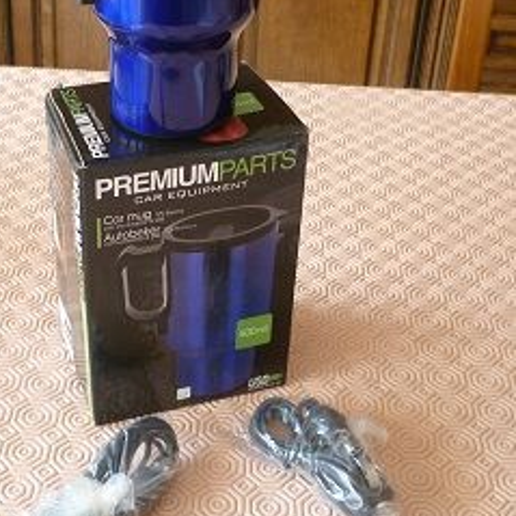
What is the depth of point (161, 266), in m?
0.536
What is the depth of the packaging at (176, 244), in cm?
57.8
